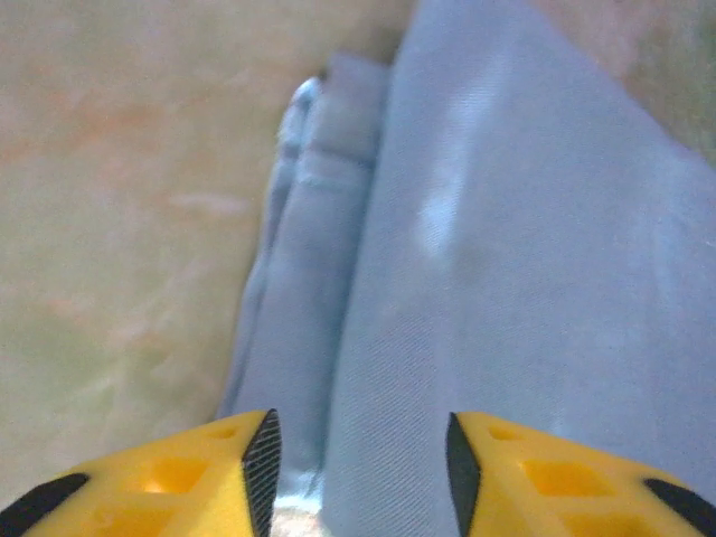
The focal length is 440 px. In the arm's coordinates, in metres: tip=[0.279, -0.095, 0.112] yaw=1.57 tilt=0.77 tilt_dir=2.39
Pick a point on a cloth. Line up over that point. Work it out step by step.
Cloth: at (503, 280)
Where the gripper would land: (227, 345)
Offset right in the picture ≈ 0.123 m
Offset up in the picture ≈ 0.027 m
Picture right, in the arm's axes = (cos(yaw), sin(yaw)) = (cos(1.57), sin(1.57)) = (0.001, 1.000)
Picture up, in the arm's axes = (-sin(yaw), cos(yaw)) = (-1.000, 0.001)
Move = offset right × picture right + offset up × picture up = 0.123 × (0.001, 1.000) + 0.027 × (-1.000, 0.001) = (-0.027, 0.123) m
New position = tip + move = (0.279, -0.095) + (-0.027, 0.123) = (0.252, 0.028) m
Distance to move = √((-0.027)² + 0.123²) = 0.126 m
Lined up before the move (within 0.02 m)? 0.126 ≥ 0.02, so no
